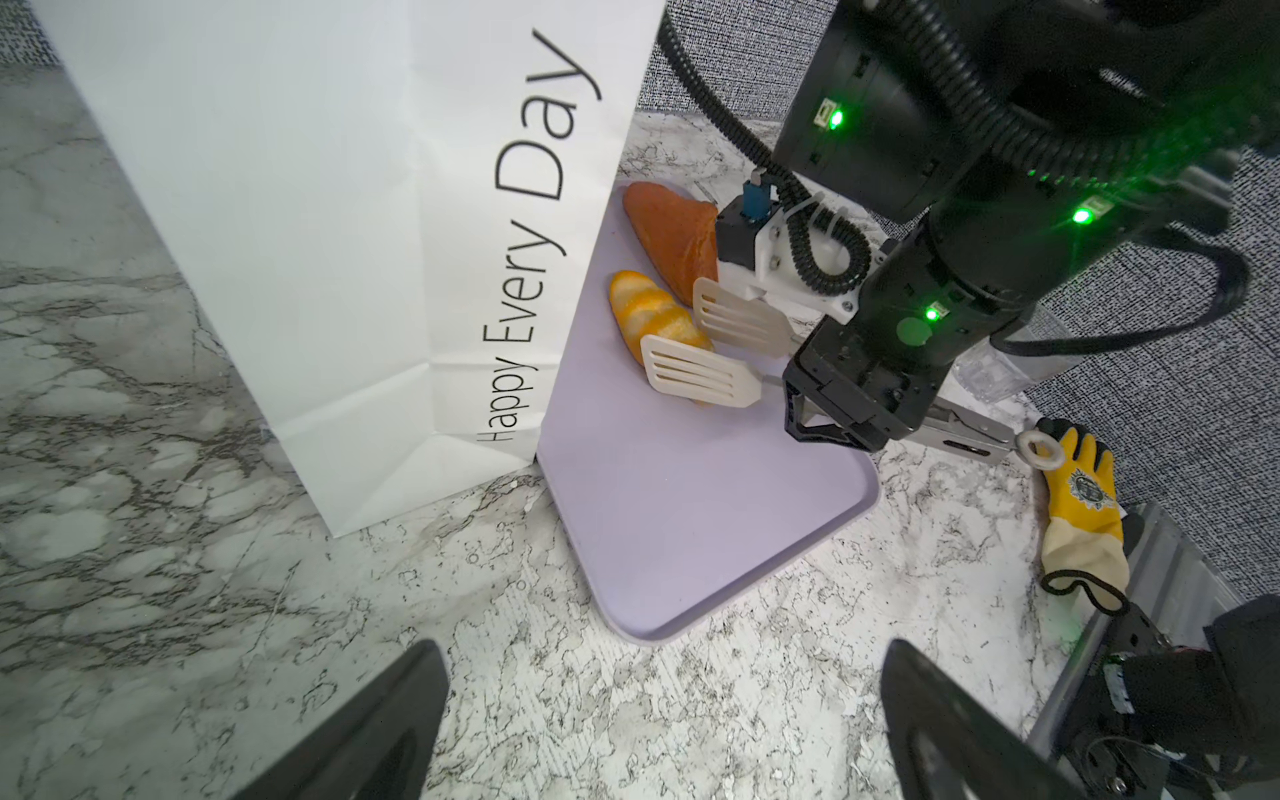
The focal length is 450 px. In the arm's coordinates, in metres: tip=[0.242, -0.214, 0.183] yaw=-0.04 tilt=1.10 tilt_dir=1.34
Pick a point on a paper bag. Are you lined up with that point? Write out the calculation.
Paper bag: at (312, 242)
Where the gripper would land if lowered vertically: (535, 709)
Gap right in the image ≈ -0.094 m
Gap up in the image ≈ 0.086 m
Image right, in the arm's axes = (cos(yaw), sin(yaw)) = (cos(-0.04), sin(-0.04)) = (0.999, -0.040)
Image up, in the arm's axes = (-sin(yaw), cos(yaw)) = (0.040, 0.999)
Move = gap right × image right + gap up × image up = -0.094 × (0.999, -0.040) + 0.086 × (0.040, 0.999) = (-0.090, 0.090) m
Goal = tip + move = (0.242, -0.214) + (-0.090, 0.090) = (0.152, -0.124) m
Distance to move = √((-0.090)² + 0.090²) = 0.127 m
Lined up (within 0.02 m)? 0.127 ≥ 0.02, so no
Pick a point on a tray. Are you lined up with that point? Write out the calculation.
Tray: at (692, 527)
Where the gripper would land if lowered vertically: (535, 709)
Gap right in the image ≈ 0.092 m
Gap up in the image ≈ 0.101 m
Image right, in the arm's axes = (cos(yaw), sin(yaw)) = (cos(-0.04), sin(-0.04)) = (0.999, -0.040)
Image up, in the arm's axes = (-sin(yaw), cos(yaw)) = (0.040, 0.999)
Move = gap right × image right + gap up × image up = 0.092 × (0.999, -0.040) + 0.101 × (0.040, 0.999) = (0.096, 0.097) m
Goal = tip + move = (0.242, -0.214) + (0.096, 0.097) = (0.338, -0.117) m
Distance to move = √(0.096² + 0.097²) = 0.136 m
Lined up (within 0.02 m)? 0.136 ≥ 0.02, so no
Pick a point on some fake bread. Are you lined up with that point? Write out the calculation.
Fake bread: at (647, 312)
Where the gripper would land if lowered vertically: (535, 709)
Gap right in the image ≈ 0.045 m
Gap up in the image ≈ 0.246 m
Image right, in the arm's axes = (cos(yaw), sin(yaw)) = (cos(-0.04), sin(-0.04)) = (0.999, -0.040)
Image up, in the arm's axes = (-sin(yaw), cos(yaw)) = (0.040, 0.999)
Move = gap right × image right + gap up × image up = 0.045 × (0.999, -0.040) + 0.246 × (0.040, 0.999) = (0.055, 0.244) m
Goal = tip + move = (0.242, -0.214) + (0.055, 0.244) = (0.297, 0.030) m
Distance to move = √(0.055² + 0.244²) = 0.250 m
Lined up (within 0.02 m)? 0.250 ≥ 0.02, so no
